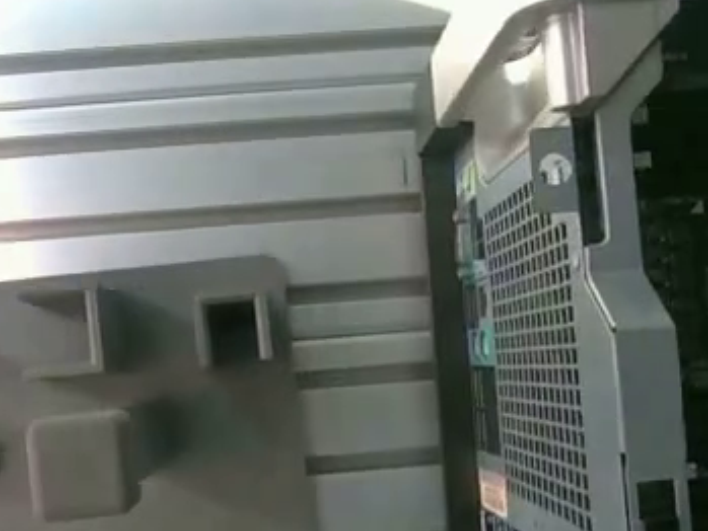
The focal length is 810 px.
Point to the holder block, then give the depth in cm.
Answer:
(173, 446), 35.3 cm

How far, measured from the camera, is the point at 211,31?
385 millimetres

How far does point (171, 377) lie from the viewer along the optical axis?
1.170 feet

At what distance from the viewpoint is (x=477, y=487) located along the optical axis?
0.352 meters

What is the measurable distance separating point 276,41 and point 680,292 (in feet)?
0.715

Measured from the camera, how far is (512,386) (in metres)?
0.304

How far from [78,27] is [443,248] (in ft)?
0.655

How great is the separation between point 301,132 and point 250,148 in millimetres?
25

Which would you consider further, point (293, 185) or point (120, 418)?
point (293, 185)

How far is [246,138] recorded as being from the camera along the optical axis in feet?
1.249

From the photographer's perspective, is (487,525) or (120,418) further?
(487,525)

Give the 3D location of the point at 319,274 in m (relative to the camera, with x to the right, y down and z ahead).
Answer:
(-0.016, 0.005, 0.376)

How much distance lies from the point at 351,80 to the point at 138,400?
0.589 ft

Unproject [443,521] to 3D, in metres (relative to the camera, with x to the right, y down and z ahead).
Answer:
(0.041, 0.119, 0.368)

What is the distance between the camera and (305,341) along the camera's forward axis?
372 millimetres

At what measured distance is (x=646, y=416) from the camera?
21.0 centimetres

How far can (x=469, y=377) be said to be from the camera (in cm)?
35.9

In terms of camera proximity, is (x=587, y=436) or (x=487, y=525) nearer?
(x=587, y=436)
